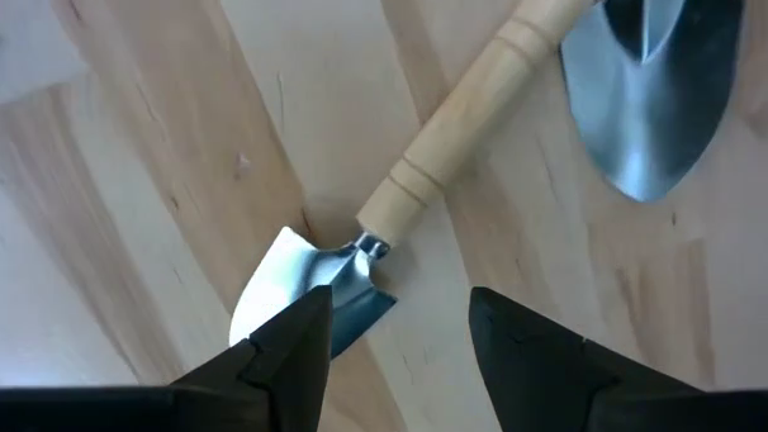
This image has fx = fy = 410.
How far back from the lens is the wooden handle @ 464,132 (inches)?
About 4.7 in.

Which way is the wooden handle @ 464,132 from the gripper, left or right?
That's right.

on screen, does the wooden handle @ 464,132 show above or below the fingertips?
The wooden handle @ 464,132 appears above the fingertips in the camera image.

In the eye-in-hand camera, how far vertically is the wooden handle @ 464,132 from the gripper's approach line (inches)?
Offset is 1.6 in up.

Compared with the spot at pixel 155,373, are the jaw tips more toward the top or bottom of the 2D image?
The jaw tips are nearer the top of the 2D image than the spot at pixel 155,373.

